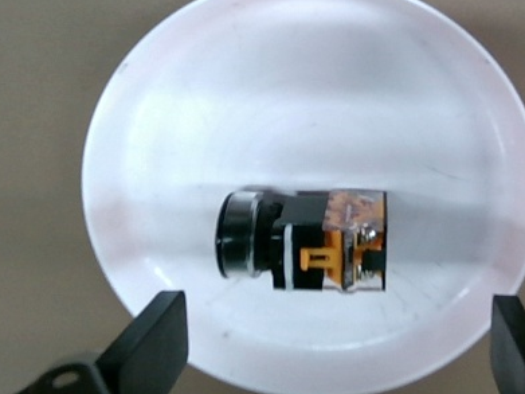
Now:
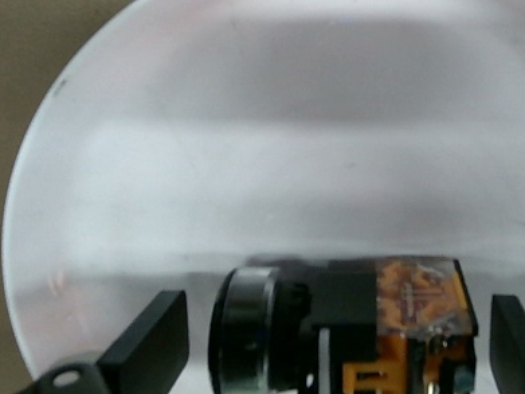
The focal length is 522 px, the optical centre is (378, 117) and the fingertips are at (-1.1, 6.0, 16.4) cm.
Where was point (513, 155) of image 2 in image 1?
[424, 120]
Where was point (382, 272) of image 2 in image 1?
[332, 197]
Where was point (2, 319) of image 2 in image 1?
[81, 223]
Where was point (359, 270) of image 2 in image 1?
[317, 196]
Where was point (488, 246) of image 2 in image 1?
[407, 183]
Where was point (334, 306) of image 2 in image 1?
[296, 212]
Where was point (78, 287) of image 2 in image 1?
[128, 204]
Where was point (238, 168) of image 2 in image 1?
[236, 125]
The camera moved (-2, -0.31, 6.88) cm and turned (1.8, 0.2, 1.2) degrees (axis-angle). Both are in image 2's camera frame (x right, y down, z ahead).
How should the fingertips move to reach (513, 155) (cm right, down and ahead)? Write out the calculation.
Same point in image 1: (424, 120)
Lens distortion: small
Without the rotation = (424, 120) rotated by (-1.8, -0.2, -1.2) degrees = (422, 135)
Disparity in x = 422 - 513 = -91 px
Pixels from centre = 422 - 378 = 44 px
Depth = (focal length * move right - pixels from centre * move ahead) / disparity = (522 * (-2) - 44 * 6.88) / (-91) = (-1044 - 302.72) / (-91) = -1346.72 / (-91) = 14.8 cm
Right of the camera = (x - centre x) * depth / focal length = (513 - 378) * 14.8 / 522 = 3.8 cm
Down from the camera = (y - centre y) * depth / focal length = (155 - 117) * 14.8 / 522 = 1.1 cm
From the fingertips = (right, down, depth) - fingertips = (3.8, 1.1, 14.8) - (-1.1, 6.0, 16.4) = (4.9, -4.9, -1.6) cm
Between the fingers? no
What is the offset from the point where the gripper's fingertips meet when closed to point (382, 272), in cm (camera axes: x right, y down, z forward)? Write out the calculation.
Same point in image 1: (332, 197)
Lens distortion: small
Without the rotation = (332, 197) rotated by (-1.8, -0.2, -1.2) degrees = (332, 215)
Disparity in y = 215 - 272 = -57 px
Pixels from centre = 215 - 117 = 98 px
Depth = (focal length * move down - pixels from centre * move ahead) / disparity = (522 * (-0.31) - 98 * 6.88) / (-57) = (-161.82 - 674.24) / (-57) = -836.06 / (-57) = 14.7 cm
Right of the camera = (x - centre x) * depth / focal length = (382 - 378) * 14.7 / 522 = 0.1 cm
Down from the camera = (y - centre y) * depth / focal length = (272 - 117) * 14.7 / 522 = 4.4 cm
From the fingertips = (right, down, depth) - fingertips = (0.1, 4.4, 14.7) - (-1.1, 6.0, 16.4) = (1.2, -1.6, -1.7) cm
Between the fingers? maybe
